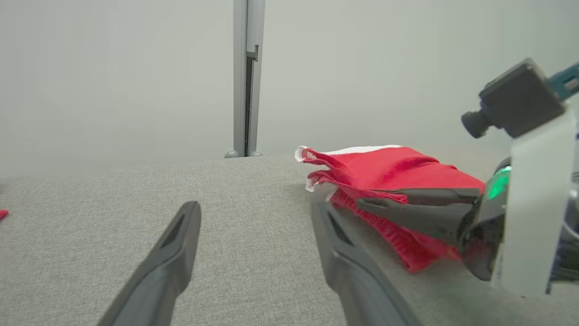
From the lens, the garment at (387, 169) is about 30 centimeters away.
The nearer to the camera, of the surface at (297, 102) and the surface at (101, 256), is the surface at (101, 256).
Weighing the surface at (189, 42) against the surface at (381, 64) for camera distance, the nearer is the surface at (189, 42).
